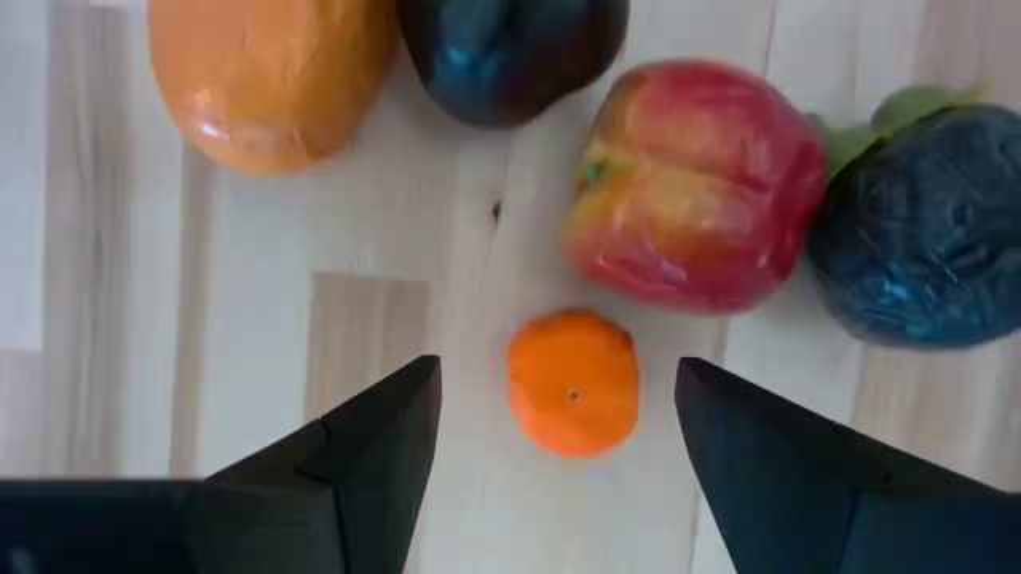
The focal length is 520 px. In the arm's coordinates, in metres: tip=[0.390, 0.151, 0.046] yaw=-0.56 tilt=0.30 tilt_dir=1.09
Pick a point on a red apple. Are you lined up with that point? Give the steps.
Red apple: pixel (704, 168)
Where the gripper would land: (554, 348)
Gap right in the image: about 0.030 m
Gap up in the image: about 0.045 m
Image right, in the arm's axes = (cos(yaw), sin(yaw)) = (cos(-0.56), sin(-0.56)) = (0.847, -0.531)
Image up, in the arm's axes = (-sin(yaw), cos(yaw)) = (0.531, 0.847)
Move = gap right * image right + gap up * image up = 0.030 * (0.847, -0.531) + 0.045 * (0.531, 0.847) = (0.049, 0.022) m
Target = tip + move = (0.390, 0.151) + (0.049, 0.022) = (0.439, 0.173) m
Length of the move = sqrt(0.049^2 + 0.022^2) = 0.054 m
Lined up (within 0.02 m)? 0.054 >= 0.02, so no
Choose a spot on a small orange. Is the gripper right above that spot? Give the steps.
Small orange: pixel (571, 364)
Where the gripper would land: (554, 348)
Gap right in the image: about 0.005 m
Gap up in the image: about -0.004 m
Image right, in the arm's axes = (cos(yaw), sin(yaw)) = (cos(-0.56), sin(-0.56)) = (0.847, -0.531)
Image up, in the arm's axes = (-sin(yaw), cos(yaw)) = (0.531, 0.847)
Move = gap right * image right + gap up * image up = 0.005 * (0.847, -0.531) + (-0.004) * (0.531, 0.847) = (0.002, -0.006) m
Target = tip + move = (0.390, 0.151) + (0.002, -0.006) = (0.392, 0.145) m
Length of the move = sqrt(0.002^2 + (-0.006)^2) = 0.006 m
Lined up (within 0.02 m)? 0.006 < 0.02, so yes
